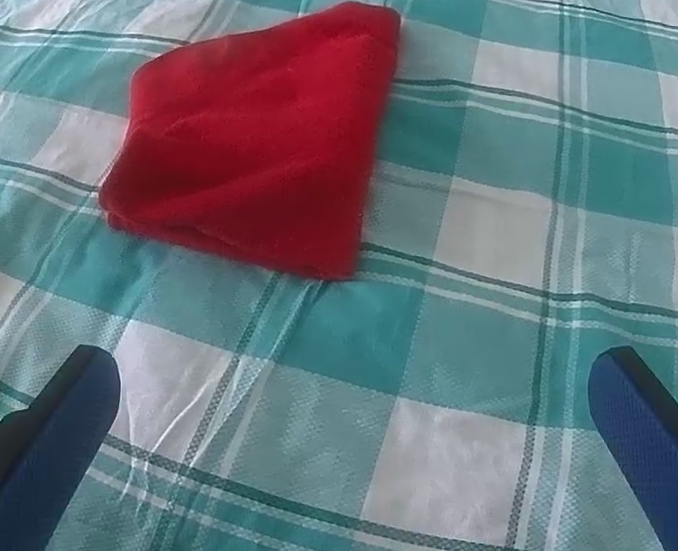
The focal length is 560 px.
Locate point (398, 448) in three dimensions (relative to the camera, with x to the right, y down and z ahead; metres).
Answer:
(0.031, 0.095, 0.293)

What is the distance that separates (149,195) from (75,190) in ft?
0.331

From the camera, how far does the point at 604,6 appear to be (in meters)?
0.493

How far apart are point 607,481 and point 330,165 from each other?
10.15 inches

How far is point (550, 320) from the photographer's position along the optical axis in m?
0.334

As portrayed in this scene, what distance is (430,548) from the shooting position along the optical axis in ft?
0.856

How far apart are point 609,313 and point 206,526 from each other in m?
0.274

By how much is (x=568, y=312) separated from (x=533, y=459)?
0.334 ft

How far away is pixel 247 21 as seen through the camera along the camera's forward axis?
1.627ft

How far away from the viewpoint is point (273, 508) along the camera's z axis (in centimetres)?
27.3

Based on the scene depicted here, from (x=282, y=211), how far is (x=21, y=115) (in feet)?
0.982

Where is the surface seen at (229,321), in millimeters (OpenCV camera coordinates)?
(-67, 29, 337)

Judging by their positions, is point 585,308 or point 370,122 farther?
point 370,122

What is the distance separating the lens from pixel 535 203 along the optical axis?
0.378 meters

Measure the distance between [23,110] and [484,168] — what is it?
416 millimetres

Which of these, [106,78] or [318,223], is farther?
[106,78]

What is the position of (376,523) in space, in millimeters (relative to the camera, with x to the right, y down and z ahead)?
(19, 130, 270)

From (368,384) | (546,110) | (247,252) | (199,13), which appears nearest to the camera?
(368,384)

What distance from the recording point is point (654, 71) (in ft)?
1.409

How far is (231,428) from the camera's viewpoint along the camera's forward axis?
0.976 ft

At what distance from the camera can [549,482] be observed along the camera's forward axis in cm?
27.4

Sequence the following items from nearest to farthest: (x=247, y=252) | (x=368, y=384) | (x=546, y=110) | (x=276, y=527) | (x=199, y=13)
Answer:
1. (x=276, y=527)
2. (x=368, y=384)
3. (x=247, y=252)
4. (x=546, y=110)
5. (x=199, y=13)

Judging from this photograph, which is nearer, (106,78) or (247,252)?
(247,252)
